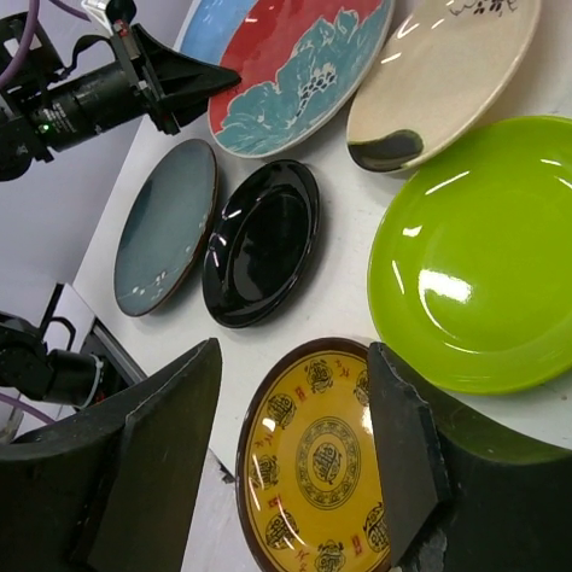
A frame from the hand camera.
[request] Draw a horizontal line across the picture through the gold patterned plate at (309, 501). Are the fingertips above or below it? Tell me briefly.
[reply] In the picture, the fingertips are above the gold patterned plate at (309, 501).
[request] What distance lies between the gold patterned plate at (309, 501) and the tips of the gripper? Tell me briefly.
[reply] Close to 7.2 in.
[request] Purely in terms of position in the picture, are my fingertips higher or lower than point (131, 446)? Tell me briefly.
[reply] In the picture, the fingertips appear higher than point (131, 446).
